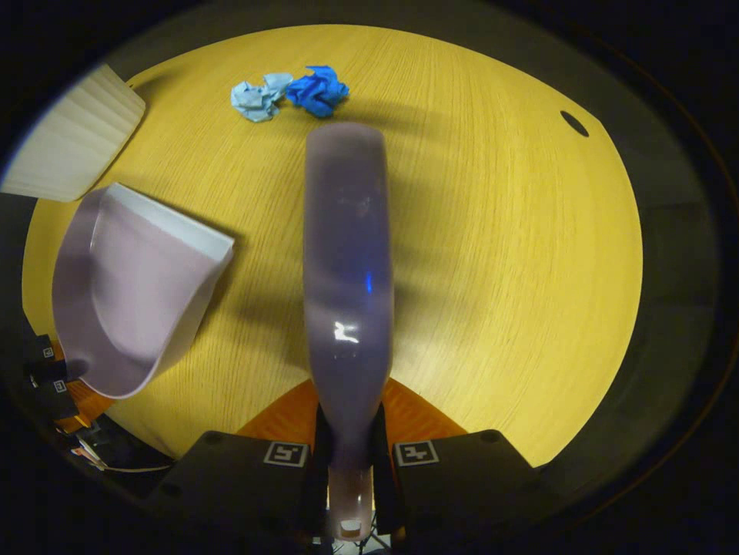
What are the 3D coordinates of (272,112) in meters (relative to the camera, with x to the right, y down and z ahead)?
(-0.073, -0.153, 0.144)

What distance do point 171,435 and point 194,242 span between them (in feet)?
0.76

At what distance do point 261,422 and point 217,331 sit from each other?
0.304ft

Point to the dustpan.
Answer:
[132, 296]

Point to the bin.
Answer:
(74, 147)

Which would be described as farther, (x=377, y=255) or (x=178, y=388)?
(x=178, y=388)

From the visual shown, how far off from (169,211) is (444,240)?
0.679 feet

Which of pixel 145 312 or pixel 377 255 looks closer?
pixel 377 255

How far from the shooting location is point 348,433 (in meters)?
0.09

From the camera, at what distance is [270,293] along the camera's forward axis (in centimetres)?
14.7

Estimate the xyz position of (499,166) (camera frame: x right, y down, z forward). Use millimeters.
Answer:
(105, -99, 156)

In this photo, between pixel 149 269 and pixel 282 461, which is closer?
pixel 282 461

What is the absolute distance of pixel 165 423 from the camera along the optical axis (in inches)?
5.38

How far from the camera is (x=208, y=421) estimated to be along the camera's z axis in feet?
0.46

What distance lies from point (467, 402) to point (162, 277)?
259 mm

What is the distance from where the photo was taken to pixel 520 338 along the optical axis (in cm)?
15.3

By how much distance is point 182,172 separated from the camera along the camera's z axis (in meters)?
0.14

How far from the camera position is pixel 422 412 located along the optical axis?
9.2 centimetres

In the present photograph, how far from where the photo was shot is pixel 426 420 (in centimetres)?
8.6

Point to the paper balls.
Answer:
(293, 92)
